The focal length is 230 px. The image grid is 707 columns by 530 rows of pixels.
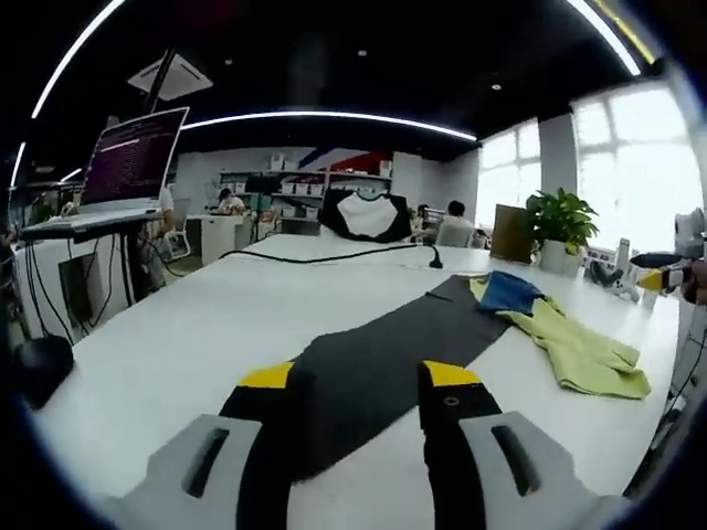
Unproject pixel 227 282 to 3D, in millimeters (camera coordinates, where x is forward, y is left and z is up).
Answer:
(330, 217, -32)

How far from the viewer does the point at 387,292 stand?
0.365 metres

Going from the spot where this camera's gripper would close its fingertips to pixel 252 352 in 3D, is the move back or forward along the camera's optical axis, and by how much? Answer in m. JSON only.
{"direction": "forward", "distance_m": 0.043}

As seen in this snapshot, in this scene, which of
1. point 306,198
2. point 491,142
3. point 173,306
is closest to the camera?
point 173,306

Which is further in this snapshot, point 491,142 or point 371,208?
point 491,142

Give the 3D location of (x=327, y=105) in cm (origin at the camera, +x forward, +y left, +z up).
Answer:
(319.8, 56.3, 260.8)

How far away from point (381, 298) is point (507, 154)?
158.10 inches

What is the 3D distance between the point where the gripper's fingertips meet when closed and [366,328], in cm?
11.4

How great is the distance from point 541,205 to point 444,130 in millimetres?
3405

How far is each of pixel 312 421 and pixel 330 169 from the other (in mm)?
5435

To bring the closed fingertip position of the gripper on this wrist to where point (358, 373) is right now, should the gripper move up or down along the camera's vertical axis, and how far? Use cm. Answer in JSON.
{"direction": "down", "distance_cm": 3.3}

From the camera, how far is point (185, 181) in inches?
182.69

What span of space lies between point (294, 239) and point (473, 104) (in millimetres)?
3329

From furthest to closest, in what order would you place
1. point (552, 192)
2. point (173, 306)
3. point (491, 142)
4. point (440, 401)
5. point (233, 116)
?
point (491, 142)
point (233, 116)
point (552, 192)
point (173, 306)
point (440, 401)

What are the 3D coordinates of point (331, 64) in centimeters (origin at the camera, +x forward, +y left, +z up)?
(205.1, 35.9, 241.2)

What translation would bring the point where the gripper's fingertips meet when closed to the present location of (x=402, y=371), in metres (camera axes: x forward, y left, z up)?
(0.042, -0.035, -0.035)

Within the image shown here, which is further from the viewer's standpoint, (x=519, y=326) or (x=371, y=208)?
(x=371, y=208)

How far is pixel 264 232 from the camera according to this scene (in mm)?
4008

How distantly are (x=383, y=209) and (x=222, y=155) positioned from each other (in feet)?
18.335

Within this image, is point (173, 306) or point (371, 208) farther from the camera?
point (371, 208)

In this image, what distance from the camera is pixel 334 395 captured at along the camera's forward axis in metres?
0.133

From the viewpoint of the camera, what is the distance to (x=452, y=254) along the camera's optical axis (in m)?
0.894

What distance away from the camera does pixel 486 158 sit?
3.606 meters

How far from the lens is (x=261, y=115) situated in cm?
312.1

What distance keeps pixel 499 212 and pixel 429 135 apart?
4.354 m

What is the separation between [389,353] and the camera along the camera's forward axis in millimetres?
190

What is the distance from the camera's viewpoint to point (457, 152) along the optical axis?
452.9 centimetres
